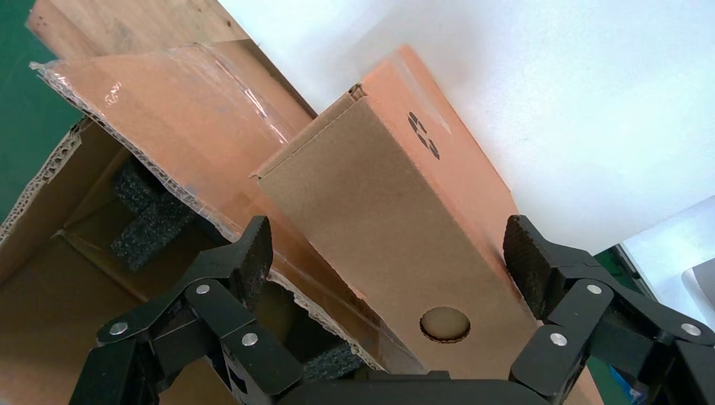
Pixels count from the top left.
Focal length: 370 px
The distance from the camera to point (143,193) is 0.36 m.
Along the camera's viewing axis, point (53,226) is 0.32 m out.
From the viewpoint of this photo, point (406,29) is 0.31 m away.
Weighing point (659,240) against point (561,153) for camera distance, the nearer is point (561,153).
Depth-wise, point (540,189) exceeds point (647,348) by 0.28 m.
